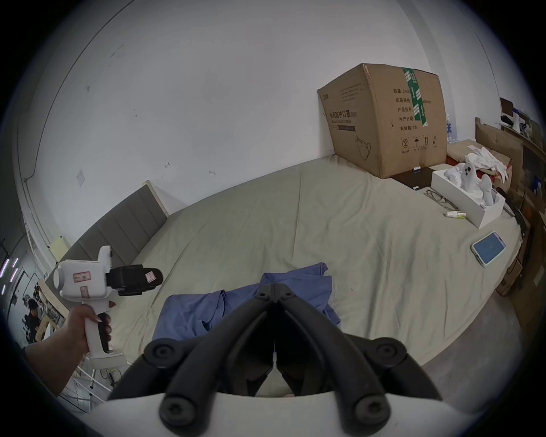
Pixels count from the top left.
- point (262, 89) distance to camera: 856 mm.
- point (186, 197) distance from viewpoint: 1238 mm.
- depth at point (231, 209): 829 mm.
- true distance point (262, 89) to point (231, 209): 834 mm.
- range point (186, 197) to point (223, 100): 827 mm.
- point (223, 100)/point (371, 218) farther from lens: Point (223, 100).
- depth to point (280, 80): 823 mm.
